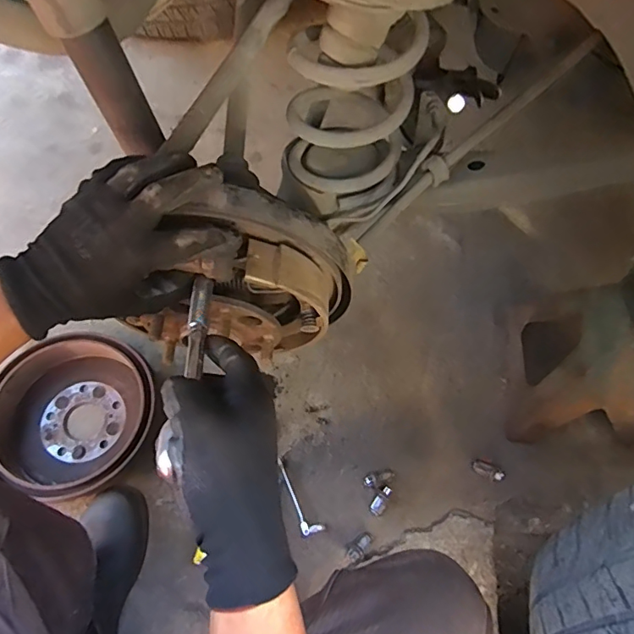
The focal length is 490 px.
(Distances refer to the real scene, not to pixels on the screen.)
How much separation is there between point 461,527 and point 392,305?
0.424 metres

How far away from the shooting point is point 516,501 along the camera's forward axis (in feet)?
2.535

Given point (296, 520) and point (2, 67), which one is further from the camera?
point (2, 67)

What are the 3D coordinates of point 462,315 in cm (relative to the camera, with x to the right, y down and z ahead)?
(27.8, -0.1, 92.7)

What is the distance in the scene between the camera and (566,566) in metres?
0.344

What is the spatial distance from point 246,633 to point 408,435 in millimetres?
586

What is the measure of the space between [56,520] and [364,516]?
0.433 m

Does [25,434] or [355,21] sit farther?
[25,434]

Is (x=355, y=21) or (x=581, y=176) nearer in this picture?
(x=355, y=21)

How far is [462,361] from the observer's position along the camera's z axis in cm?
87.4

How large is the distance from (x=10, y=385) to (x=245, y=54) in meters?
0.625

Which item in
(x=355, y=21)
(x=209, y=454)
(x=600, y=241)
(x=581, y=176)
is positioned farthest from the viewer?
(x=600, y=241)

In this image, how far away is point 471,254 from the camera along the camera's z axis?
1.004 m

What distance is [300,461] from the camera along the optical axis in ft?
2.570

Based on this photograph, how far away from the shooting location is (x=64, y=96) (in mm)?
1184

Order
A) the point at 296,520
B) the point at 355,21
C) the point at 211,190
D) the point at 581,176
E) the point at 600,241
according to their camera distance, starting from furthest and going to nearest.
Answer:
the point at 600,241, the point at 296,520, the point at 581,176, the point at 355,21, the point at 211,190

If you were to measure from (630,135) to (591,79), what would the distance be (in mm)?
84

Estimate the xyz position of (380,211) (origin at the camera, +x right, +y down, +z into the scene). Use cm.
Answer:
(7.2, -11.7, 56.1)

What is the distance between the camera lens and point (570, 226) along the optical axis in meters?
1.092

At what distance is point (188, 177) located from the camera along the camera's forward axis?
1.230 ft

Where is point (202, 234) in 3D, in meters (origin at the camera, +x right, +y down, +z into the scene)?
(-0.088, -0.062, 0.388)

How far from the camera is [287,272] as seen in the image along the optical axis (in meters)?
0.430

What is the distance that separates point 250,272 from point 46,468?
601mm
